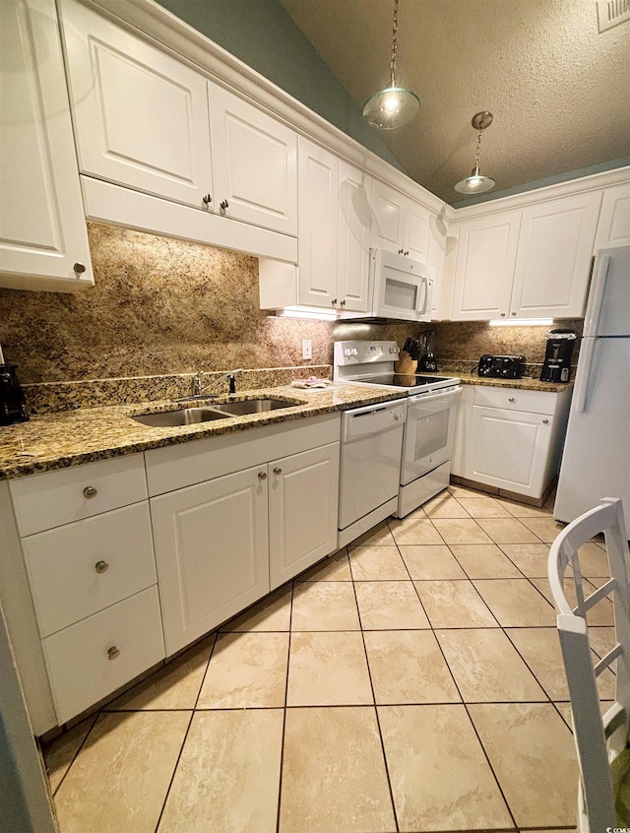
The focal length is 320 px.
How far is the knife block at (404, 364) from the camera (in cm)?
292.8
